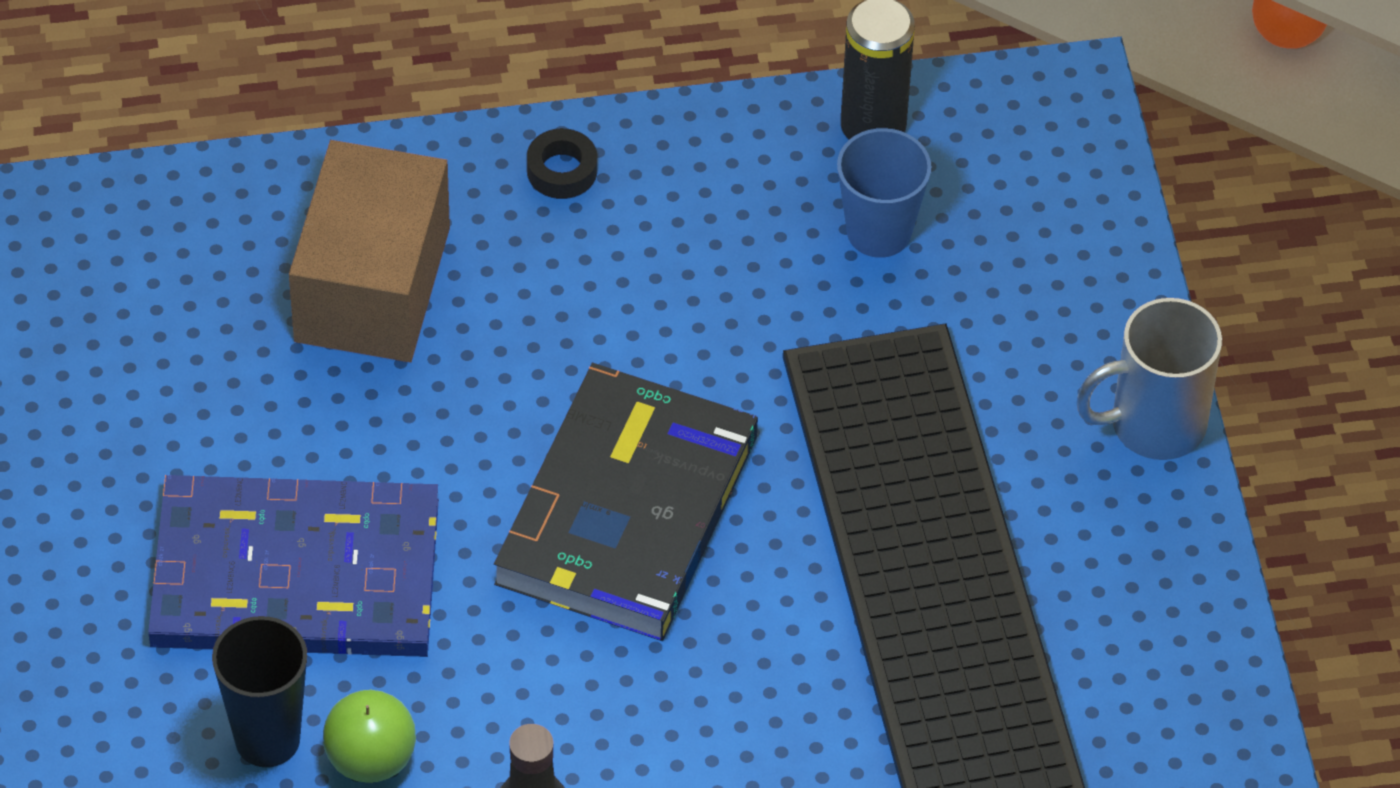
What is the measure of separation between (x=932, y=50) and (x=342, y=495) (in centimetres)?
162.1

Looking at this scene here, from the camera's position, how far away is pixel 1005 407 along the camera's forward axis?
4.00 meters

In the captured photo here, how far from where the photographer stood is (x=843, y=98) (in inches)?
161.90

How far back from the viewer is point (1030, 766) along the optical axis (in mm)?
3794

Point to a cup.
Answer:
(262, 687)

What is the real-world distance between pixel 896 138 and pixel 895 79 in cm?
5.2

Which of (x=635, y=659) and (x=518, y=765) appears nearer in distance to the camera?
(x=518, y=765)

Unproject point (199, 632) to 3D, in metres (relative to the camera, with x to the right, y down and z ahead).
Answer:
(-0.370, 0.176, 3.844)

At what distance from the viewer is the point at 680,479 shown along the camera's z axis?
154.31 inches

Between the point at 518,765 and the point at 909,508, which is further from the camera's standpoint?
the point at 909,508

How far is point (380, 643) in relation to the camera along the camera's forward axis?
12.617 ft

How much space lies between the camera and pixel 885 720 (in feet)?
12.53

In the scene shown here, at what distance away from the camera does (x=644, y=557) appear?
3.88m

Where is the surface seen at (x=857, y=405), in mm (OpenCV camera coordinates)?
(121, 9, 3980)

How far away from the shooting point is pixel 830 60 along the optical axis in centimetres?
538.3

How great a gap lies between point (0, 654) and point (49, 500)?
0.14m

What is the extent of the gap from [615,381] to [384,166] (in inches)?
9.71
